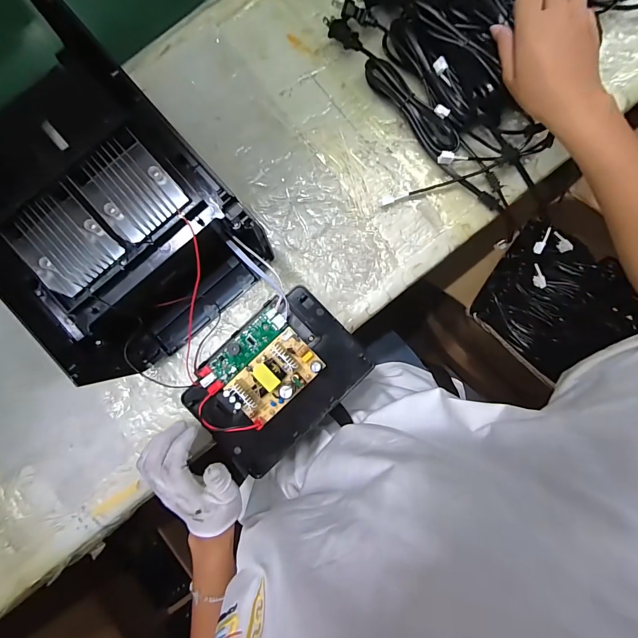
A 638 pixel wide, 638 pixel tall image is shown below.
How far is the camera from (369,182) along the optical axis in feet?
1.398

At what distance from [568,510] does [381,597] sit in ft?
0.420

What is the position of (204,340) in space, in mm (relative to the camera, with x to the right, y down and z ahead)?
(-132, 25, 413)

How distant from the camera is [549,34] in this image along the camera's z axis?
1.042 feet

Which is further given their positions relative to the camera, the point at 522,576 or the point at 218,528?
the point at 218,528

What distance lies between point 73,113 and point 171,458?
1.366 ft

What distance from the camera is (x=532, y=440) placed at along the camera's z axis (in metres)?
0.291

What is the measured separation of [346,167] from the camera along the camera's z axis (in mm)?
425

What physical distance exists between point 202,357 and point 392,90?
381 mm

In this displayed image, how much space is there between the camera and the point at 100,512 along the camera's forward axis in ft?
1.324

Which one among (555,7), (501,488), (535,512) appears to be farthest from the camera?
(555,7)

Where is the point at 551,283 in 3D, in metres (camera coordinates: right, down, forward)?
(0.512, -0.079, 0.788)

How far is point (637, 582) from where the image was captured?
17.3cm

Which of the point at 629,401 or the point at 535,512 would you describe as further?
the point at 629,401

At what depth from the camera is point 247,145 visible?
0.424m

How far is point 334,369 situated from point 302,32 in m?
0.406

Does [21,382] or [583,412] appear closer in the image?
[583,412]

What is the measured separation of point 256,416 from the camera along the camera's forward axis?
0.389 m

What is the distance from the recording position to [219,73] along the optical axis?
0.427m

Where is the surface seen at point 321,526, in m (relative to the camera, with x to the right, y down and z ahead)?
(0.002, 0.185, 0.319)

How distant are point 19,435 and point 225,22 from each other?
54.1 centimetres

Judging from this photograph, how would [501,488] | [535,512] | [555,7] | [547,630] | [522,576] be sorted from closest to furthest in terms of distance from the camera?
[547,630] → [522,576] → [535,512] → [501,488] → [555,7]

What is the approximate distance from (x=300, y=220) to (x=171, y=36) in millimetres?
278
